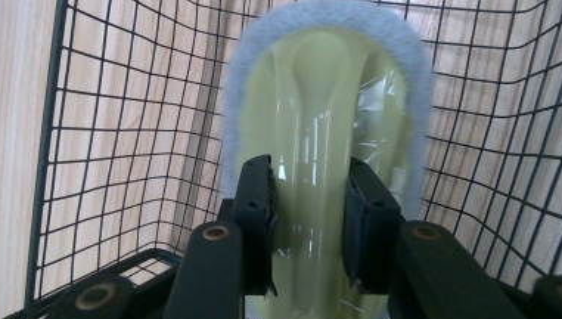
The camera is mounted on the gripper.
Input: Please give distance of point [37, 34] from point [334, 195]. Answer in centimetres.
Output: around 23.5 cm
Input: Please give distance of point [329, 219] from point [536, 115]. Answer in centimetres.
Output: around 10.1 cm
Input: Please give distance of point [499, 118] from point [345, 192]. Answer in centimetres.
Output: around 8.6 cm
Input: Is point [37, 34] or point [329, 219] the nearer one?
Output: point [329, 219]
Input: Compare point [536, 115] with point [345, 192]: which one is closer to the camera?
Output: point [345, 192]
